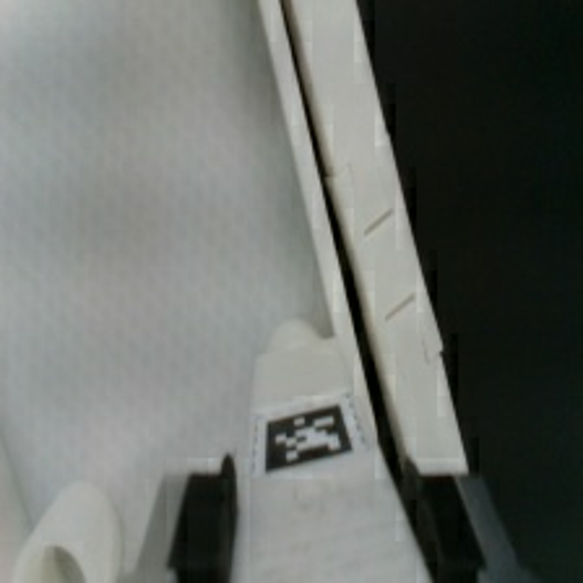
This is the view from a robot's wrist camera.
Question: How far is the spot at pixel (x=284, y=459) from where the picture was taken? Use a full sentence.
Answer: The estimated depth of the spot at pixel (x=284, y=459) from the camera is 3.1 inches.

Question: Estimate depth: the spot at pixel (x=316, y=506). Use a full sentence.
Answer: The depth of the spot at pixel (x=316, y=506) is 2.9 inches.

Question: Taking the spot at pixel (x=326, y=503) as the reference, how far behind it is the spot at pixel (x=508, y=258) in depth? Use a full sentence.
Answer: The front-to-back separation from the spot at pixel (x=326, y=503) back to the spot at pixel (x=508, y=258) is 4.2 inches.

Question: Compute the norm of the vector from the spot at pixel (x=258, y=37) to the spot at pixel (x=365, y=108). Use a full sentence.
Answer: The Euclidean distance from the spot at pixel (x=258, y=37) to the spot at pixel (x=365, y=108) measures 2.0 inches.

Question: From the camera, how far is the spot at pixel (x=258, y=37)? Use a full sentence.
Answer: Relative to the camera, the spot at pixel (x=258, y=37) sits at a depth of 6.6 inches.

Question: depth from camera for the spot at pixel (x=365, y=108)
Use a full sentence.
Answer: Seen from the camera, the spot at pixel (x=365, y=108) lies at a depth of 5.7 inches.

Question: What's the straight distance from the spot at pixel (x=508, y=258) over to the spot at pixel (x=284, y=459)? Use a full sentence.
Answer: Measured in 3D, the distance from the spot at pixel (x=508, y=258) to the spot at pixel (x=284, y=459) is 5.6 inches.

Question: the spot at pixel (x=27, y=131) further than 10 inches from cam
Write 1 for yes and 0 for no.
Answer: 0

